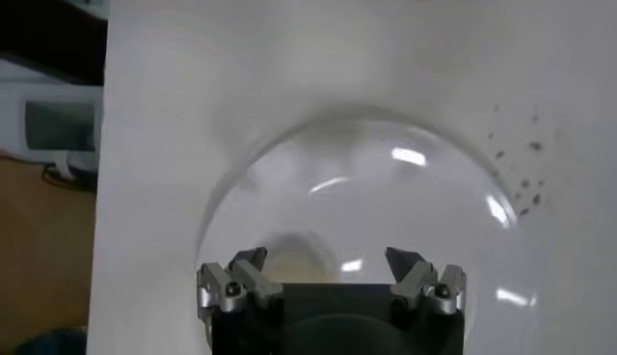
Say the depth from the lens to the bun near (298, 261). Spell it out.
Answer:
twelve inches
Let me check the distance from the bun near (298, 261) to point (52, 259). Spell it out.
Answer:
forty inches
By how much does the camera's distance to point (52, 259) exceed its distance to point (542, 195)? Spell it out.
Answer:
twenty-four inches
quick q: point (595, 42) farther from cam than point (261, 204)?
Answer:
yes
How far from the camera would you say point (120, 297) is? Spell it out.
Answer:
twelve inches
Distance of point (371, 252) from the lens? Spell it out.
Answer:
twelve inches
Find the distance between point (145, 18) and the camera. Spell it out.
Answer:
thirteen inches
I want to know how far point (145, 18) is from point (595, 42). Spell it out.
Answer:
nineteen inches
